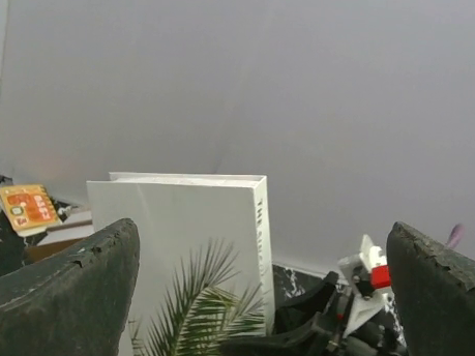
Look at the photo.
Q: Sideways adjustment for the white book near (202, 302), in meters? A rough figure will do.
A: For the white book near (202, 302): 0.06 meters left.
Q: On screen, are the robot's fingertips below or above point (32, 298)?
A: In the 2D image, the robot's fingertips are above point (32, 298).
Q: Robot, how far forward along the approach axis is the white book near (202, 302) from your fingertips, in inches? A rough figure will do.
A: Looks like 4 inches.
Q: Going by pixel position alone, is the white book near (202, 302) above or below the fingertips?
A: The white book near (202, 302) appears below the fingertips in the camera image.
